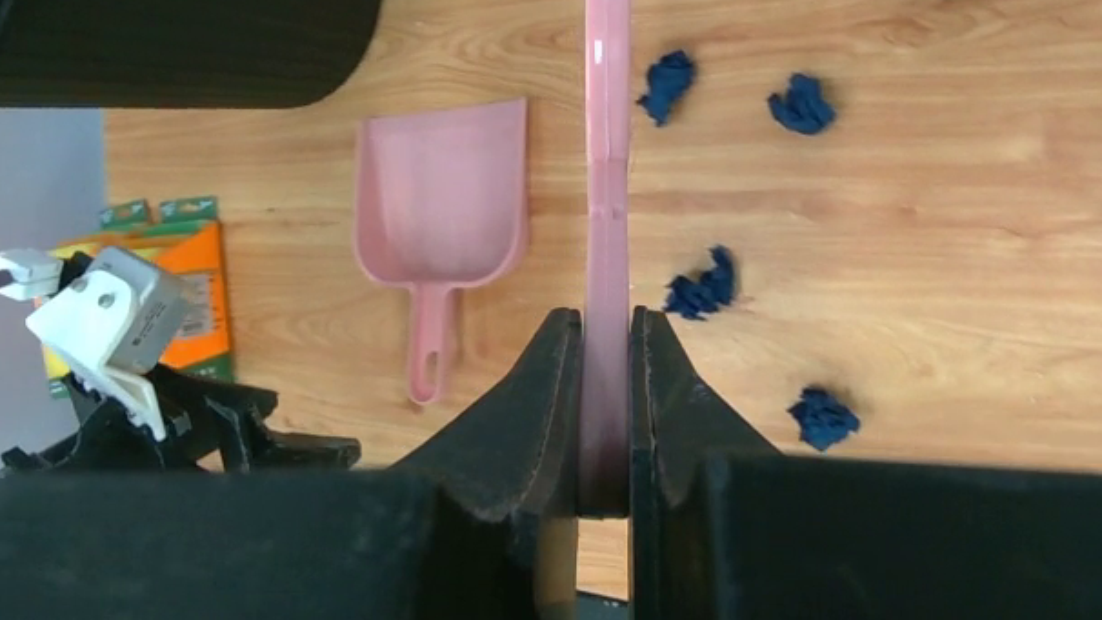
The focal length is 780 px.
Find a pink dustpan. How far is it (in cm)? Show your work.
Pixel: (440, 239)
Edges: (440, 111), (440, 390)
Span in pixels = 390 − 111 = 279 px
Physical span ≈ 20.1 cm
Distance from the camera = focal length × physical span ÷ span in pixels = 780 × 20.1 ÷ 279 = 56.2 cm
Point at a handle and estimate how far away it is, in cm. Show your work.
Pixel: (430, 295)
Edges: (424, 404), (433, 287)
Span in pixels = √((433 − 424)² + (404 − 287)²) = 117 px
Physical span ≈ 8.9 cm
Distance from the camera = focal length × physical span ÷ span in pixels = 780 × 8.9 ÷ 117 = 59.3 cm
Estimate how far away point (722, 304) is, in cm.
47.1
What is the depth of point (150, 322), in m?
0.319
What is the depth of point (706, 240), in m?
0.484
